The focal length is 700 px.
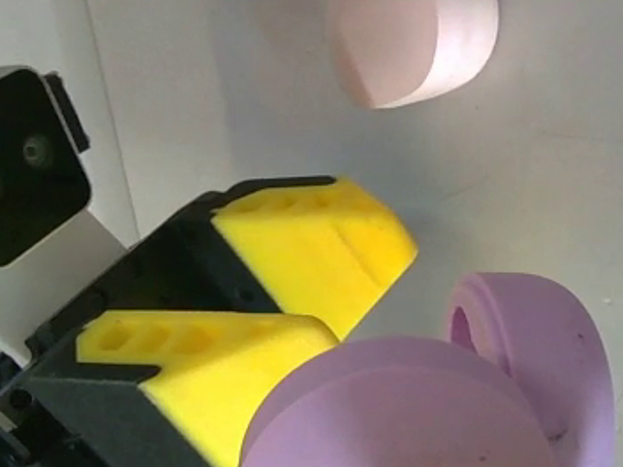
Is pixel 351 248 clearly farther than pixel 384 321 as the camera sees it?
No

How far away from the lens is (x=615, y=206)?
165 mm

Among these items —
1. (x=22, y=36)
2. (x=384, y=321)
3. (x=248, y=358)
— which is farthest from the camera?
(x=22, y=36)

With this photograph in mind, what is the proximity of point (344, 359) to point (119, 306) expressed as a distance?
13.8 cm

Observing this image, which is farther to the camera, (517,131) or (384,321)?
(384,321)

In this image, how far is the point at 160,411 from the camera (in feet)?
0.471

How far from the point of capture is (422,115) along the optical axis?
0.229 meters

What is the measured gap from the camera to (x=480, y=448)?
7.3 centimetres

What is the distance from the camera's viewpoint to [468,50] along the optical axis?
184 millimetres

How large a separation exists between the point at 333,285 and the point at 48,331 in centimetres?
7.7

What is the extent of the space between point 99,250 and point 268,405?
0.518 feet

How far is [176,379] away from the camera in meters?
0.142

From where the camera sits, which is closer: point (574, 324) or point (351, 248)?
point (574, 324)

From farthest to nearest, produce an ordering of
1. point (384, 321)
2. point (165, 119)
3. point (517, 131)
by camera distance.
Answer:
1. point (165, 119)
2. point (384, 321)
3. point (517, 131)

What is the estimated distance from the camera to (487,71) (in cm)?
19.7

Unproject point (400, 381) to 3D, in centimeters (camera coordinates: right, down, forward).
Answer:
(1.0, 1.6, 7.5)

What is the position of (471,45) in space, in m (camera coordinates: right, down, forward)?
(0.042, -0.049, 0.183)

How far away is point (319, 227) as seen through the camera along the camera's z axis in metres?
0.194

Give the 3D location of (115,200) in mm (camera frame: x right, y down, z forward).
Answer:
(-176, -28, 661)

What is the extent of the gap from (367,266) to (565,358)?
9.2 cm

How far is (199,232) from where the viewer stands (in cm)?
21.7

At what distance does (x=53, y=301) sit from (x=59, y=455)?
0.161ft
